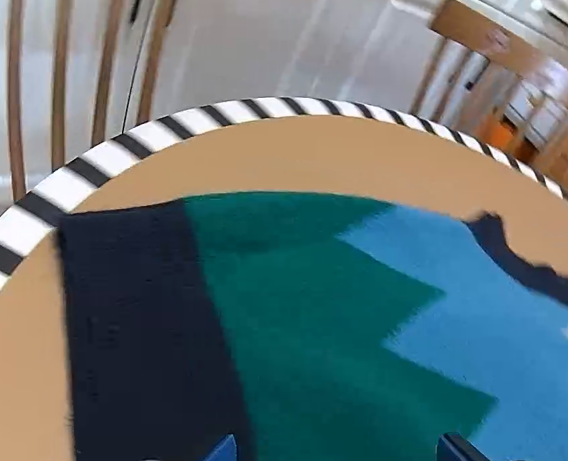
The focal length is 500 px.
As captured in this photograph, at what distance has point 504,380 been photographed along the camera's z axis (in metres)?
0.265

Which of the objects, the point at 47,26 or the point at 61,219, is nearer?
the point at 61,219

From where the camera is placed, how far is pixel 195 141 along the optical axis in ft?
1.157

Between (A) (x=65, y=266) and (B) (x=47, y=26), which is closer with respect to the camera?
(A) (x=65, y=266)

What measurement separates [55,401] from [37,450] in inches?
0.92

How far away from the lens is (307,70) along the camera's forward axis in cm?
115.5

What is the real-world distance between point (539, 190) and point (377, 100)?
80.2cm

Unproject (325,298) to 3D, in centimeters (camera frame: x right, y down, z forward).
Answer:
(2.1, 3.5, 25.5)

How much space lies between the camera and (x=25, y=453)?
0.163 metres

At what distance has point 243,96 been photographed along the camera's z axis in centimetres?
114.9

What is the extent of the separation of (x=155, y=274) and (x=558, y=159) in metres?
1.122

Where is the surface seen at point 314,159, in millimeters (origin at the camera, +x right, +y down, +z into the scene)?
(23, -56, 390)

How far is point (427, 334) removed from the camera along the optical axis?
10.52 inches

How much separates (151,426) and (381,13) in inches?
44.42

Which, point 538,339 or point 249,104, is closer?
point 538,339

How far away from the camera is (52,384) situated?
0.619 ft

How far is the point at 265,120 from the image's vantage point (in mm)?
410

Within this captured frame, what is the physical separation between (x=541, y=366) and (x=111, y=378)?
0.851ft

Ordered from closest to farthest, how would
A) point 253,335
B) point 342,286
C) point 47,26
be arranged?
point 253,335, point 342,286, point 47,26

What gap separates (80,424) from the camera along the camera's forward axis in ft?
0.573

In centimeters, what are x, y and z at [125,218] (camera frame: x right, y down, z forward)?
(-8.4, -0.9, 25.9)

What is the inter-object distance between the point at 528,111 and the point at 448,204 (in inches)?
37.35

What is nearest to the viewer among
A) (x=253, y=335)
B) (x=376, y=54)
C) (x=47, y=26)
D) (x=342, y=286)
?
(x=253, y=335)
